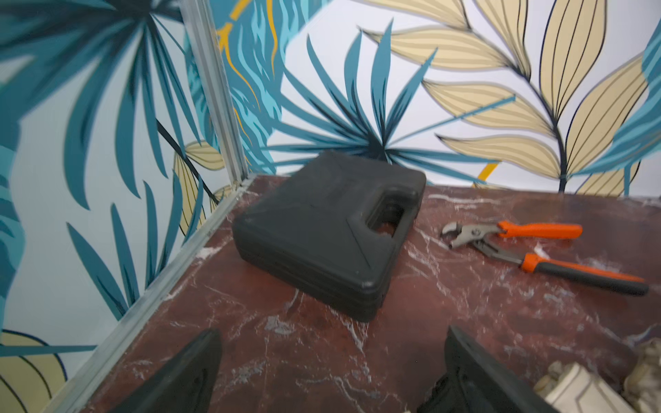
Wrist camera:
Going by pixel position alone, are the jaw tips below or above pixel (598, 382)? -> Above.
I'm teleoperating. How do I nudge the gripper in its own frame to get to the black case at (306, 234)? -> 2.5 cm left, 5.2 cm down, 14.9 cm forward.
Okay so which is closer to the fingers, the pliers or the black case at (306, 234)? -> The black case.
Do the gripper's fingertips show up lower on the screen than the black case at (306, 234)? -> Yes.
